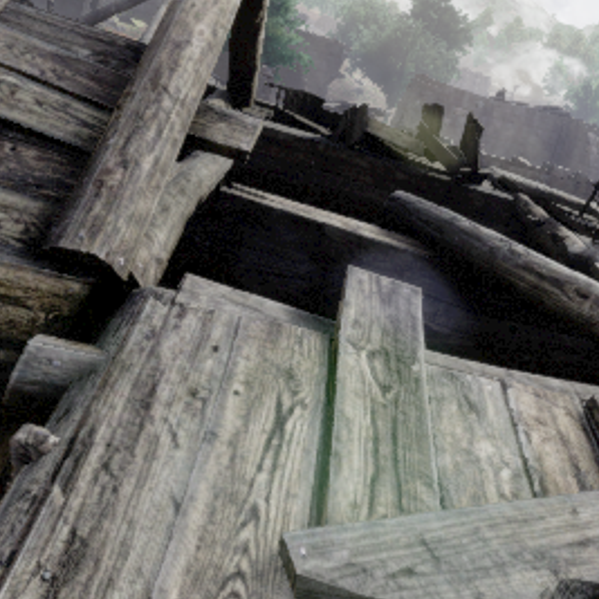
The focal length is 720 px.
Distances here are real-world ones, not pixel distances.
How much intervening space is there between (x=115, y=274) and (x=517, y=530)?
2325 mm

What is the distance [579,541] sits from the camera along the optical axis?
3.03 meters

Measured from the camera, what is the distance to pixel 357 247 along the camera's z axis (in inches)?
248

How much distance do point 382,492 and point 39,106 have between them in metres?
3.21

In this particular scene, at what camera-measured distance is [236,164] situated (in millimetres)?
10011

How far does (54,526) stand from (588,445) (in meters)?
2.58

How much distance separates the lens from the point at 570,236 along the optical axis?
28.5 ft

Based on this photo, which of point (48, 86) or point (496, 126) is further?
point (496, 126)

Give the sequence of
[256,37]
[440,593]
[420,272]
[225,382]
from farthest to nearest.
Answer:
1. [256,37]
2. [420,272]
3. [225,382]
4. [440,593]

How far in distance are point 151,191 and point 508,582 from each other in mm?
2751

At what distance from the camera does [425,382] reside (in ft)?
12.2

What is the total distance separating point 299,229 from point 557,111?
1697 inches

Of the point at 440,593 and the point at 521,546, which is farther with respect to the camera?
the point at 521,546

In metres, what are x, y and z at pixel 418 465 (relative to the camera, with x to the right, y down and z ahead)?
(0.54, 0.71, 3.23)

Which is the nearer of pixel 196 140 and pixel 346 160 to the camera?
pixel 196 140

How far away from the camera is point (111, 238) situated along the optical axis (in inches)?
154

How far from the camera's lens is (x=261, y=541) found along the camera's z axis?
2.79 metres

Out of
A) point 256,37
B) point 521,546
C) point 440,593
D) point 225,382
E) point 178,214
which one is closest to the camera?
point 440,593

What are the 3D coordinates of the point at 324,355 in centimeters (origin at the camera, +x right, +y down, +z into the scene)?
(15, 27, 380)

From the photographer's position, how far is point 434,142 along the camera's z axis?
10.2 m

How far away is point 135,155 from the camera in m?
4.22

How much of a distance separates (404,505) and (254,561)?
2.17 ft

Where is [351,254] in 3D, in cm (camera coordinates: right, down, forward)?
(49, -42, 633)
